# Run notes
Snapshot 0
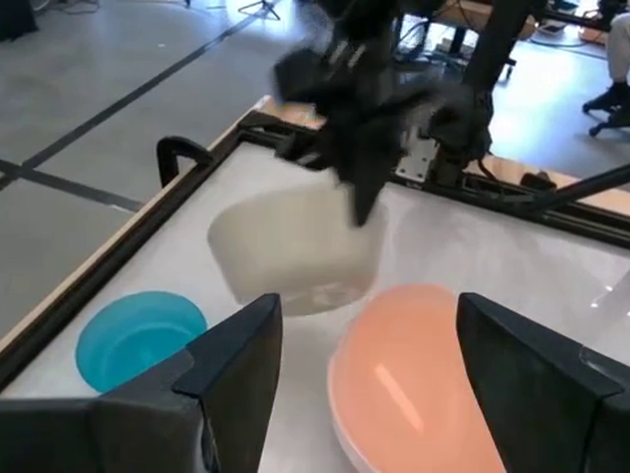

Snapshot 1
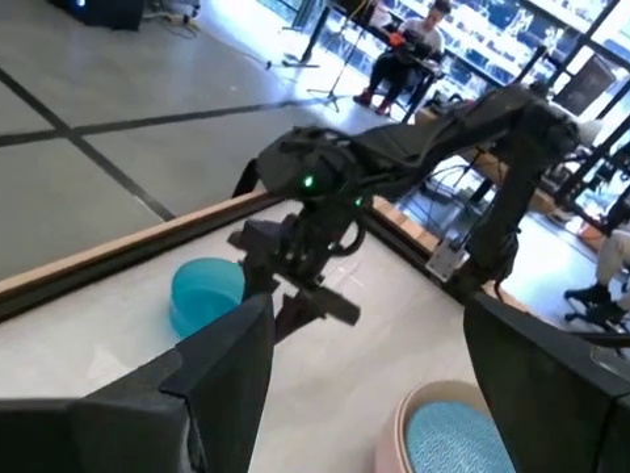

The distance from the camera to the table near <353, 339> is 629 mm.
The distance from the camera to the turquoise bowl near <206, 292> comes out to 515 mm.
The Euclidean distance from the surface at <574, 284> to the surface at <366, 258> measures 3557 mm.
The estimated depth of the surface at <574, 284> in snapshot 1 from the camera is 3617 mm.
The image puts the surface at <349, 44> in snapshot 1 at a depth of 4434 mm.
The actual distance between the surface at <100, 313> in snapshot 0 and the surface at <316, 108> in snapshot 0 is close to 291 mm.
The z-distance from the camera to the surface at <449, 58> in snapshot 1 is 3812 mm.
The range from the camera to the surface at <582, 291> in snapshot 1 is 3208 mm.
